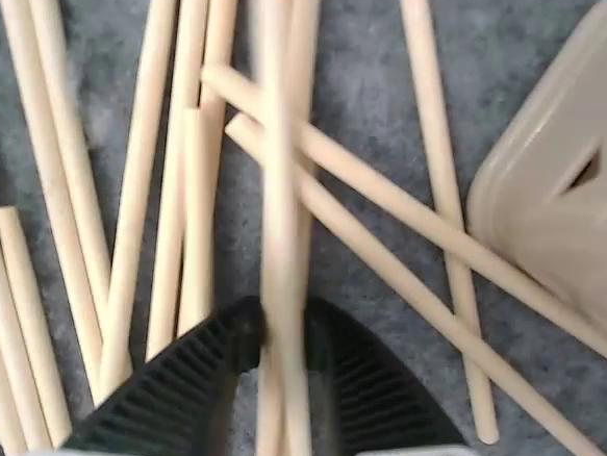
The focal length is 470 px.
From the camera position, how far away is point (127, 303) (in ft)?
0.390

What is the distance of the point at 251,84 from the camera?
0.106 m

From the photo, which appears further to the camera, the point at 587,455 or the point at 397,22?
the point at 587,455

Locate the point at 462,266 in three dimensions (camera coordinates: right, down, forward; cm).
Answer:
(4.0, 0.9, 11.7)

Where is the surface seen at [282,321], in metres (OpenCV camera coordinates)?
(-0.005, 0.022, 0.112)

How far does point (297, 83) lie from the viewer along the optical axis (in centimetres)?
10.6

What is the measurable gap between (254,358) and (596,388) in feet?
0.307

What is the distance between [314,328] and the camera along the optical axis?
0.111 meters

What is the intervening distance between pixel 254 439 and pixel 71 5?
11.7 cm

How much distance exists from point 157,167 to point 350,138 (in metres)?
0.047

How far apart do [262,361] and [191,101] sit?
6.5 centimetres

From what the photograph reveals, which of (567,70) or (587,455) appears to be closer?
(567,70)

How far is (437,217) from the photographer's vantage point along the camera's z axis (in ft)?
0.369

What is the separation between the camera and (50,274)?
12.0cm

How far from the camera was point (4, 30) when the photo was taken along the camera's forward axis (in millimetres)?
105

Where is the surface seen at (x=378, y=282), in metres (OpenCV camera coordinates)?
(0.019, 0.014, 0.121)

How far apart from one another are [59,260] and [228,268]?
42 mm

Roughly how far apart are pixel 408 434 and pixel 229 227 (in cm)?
6.3

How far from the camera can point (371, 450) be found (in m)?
0.081

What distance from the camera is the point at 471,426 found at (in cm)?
13.1
